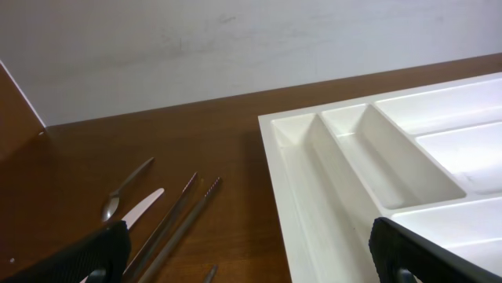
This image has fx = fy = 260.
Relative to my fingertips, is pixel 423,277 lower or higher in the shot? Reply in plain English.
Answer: In the shot, pixel 423,277 appears lower than the fingertips.
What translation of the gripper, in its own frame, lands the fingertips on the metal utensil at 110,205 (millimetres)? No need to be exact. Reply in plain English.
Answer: Go 199 mm left, 165 mm down and 210 mm forward.
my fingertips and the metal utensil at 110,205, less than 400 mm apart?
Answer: yes
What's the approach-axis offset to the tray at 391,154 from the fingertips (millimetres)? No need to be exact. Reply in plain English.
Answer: Estimated 236 mm.
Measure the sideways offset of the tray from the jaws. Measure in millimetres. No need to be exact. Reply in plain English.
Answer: Close to 191 mm right.
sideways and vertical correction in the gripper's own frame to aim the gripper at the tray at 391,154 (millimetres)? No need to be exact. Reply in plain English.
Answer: The in-plane displacement from the gripper axis to the tray at 391,154 amounts to 191 mm right and 96 mm down.
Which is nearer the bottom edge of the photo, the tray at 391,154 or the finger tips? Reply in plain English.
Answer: The finger tips are closer to the bottom edge than the tray at 391,154.
